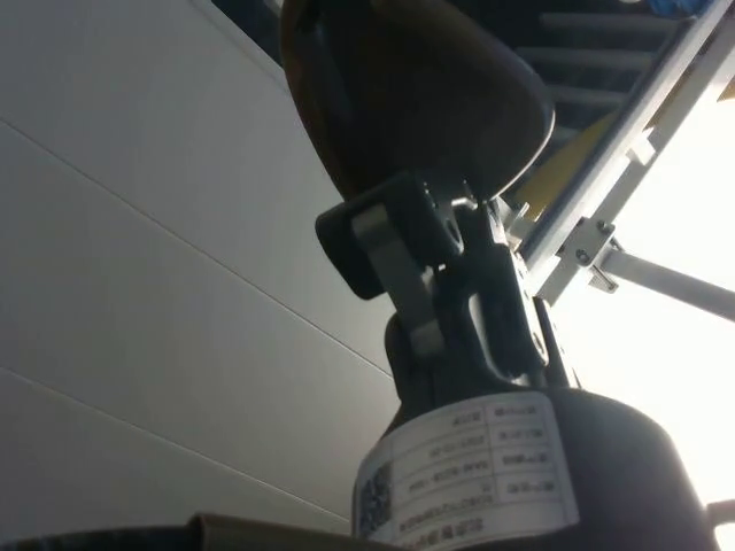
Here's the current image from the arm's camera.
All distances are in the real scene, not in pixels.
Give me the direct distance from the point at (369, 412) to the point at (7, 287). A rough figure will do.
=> 94 centimetres
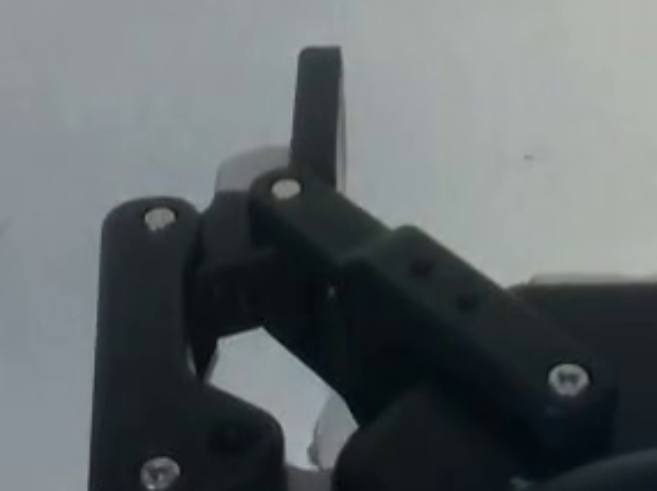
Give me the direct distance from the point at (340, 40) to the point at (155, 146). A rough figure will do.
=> 9 centimetres
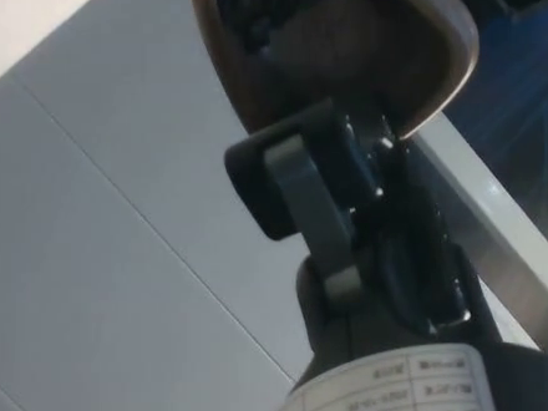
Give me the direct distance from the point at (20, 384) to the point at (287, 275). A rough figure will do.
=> 55 centimetres
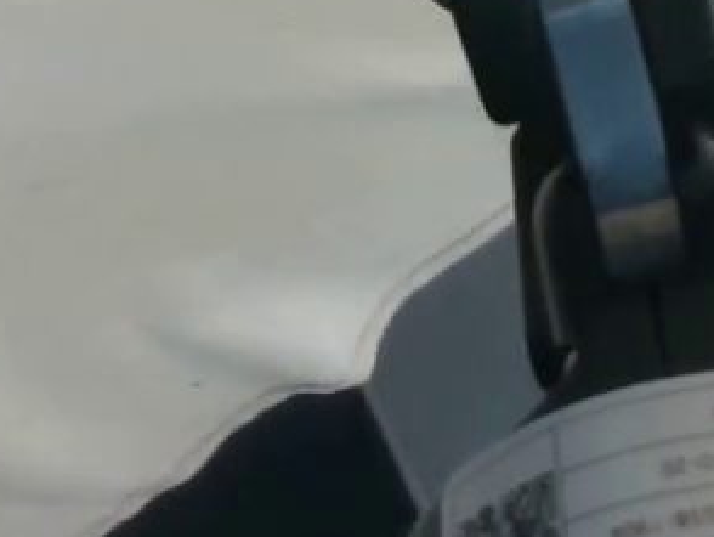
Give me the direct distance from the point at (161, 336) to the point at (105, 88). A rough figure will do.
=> 21 centimetres
